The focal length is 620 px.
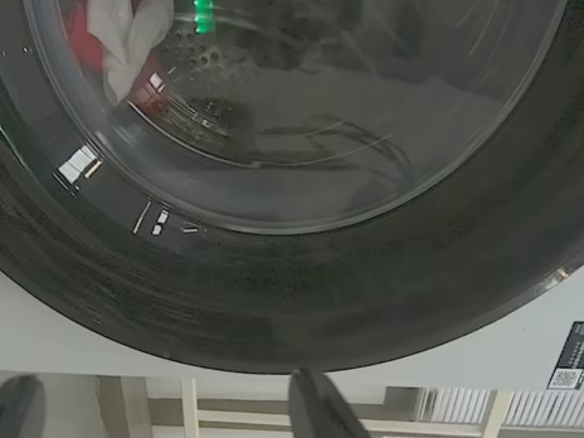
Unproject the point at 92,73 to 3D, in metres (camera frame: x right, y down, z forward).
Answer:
(-0.129, -0.094, 0.402)

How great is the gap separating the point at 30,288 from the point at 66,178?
76mm

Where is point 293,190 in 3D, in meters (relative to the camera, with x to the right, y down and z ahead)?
(0.001, -0.018, 0.443)

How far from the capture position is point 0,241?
0.363 meters

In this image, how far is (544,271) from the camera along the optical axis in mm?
391

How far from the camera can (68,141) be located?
394 mm

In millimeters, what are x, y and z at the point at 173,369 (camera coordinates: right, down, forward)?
(-86, 111, 439)

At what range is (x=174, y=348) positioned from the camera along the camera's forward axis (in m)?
0.409

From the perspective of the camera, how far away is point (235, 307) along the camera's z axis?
421 millimetres

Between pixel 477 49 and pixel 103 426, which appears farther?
pixel 103 426

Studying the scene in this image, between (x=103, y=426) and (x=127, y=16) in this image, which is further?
(x=103, y=426)

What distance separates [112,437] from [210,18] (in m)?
1.297

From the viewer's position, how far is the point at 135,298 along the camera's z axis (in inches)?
16.11

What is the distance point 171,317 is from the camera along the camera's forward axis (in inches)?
16.28

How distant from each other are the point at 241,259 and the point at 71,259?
116mm

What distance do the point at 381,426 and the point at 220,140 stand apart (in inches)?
49.84

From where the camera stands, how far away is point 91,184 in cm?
40.4

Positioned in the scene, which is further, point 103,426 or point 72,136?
point 103,426

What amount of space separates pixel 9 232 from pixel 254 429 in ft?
4.349

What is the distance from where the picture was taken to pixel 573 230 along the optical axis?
375 millimetres

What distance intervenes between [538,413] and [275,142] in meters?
1.551
